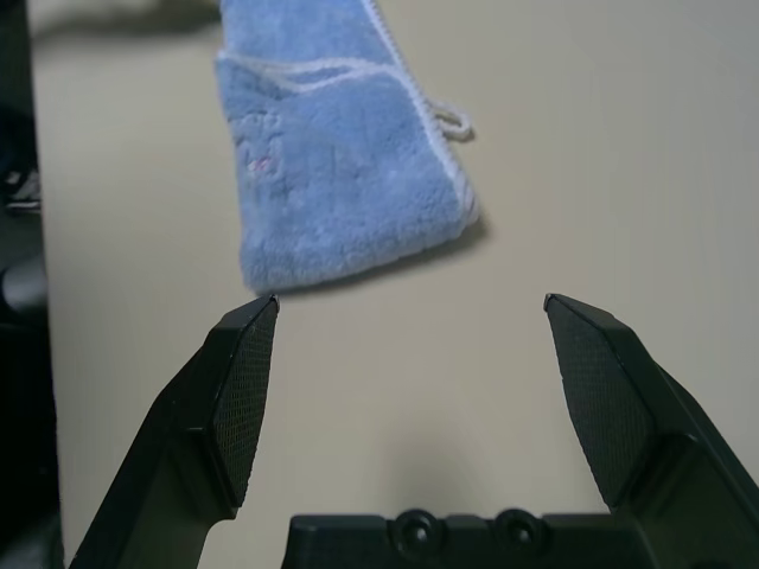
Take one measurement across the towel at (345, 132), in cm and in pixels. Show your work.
True size ≈ 13.7 cm
Edges: (235, 147), (463, 118)
Apparent size = √((463 - 235)² + (147 - 118)²) = 230 px
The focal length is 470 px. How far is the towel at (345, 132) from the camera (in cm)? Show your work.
Distance = focal length · true size / apparent size = 470 · 13.7 / 230 = 28.0 cm
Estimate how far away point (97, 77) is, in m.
0.35
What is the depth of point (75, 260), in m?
0.28
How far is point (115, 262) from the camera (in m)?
0.28
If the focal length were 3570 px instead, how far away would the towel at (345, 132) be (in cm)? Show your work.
Distance = focal length · true size / apparent size = 3570 · 13.7 / 230 = 212.6 cm
